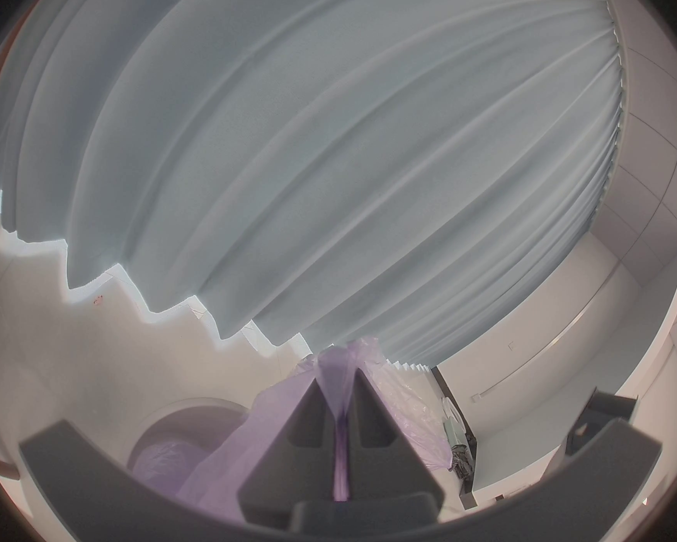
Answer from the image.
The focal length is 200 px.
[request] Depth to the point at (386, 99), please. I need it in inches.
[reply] 11.7
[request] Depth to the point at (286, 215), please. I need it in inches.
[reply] 14.9
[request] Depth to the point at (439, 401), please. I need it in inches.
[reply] 64.6
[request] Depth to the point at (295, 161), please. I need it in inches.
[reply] 12.2
